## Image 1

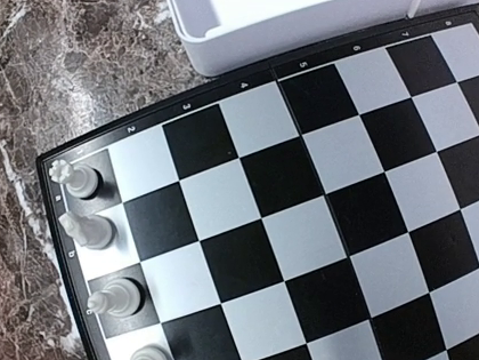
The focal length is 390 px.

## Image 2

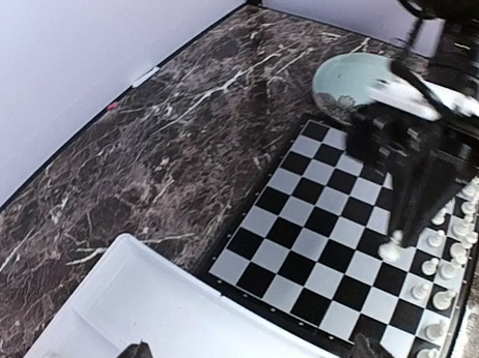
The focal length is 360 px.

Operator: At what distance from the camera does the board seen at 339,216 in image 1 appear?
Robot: The board seen at 339,216 in image 1 has a depth from the camera of 0.181 meters.
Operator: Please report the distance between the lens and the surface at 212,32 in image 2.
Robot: The distance from the camera to the surface at 212,32 in image 2 is 0.694 meters.
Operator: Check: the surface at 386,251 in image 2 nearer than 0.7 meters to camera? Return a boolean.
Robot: True
